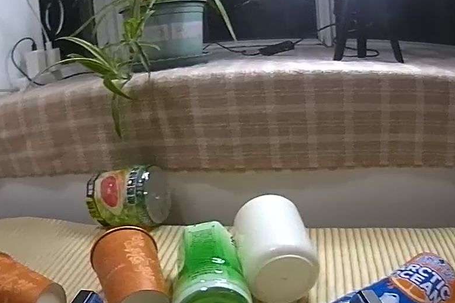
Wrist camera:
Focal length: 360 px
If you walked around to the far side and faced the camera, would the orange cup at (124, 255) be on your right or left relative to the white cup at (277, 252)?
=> Right.
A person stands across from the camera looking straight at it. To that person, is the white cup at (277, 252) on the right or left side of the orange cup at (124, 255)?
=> Left.
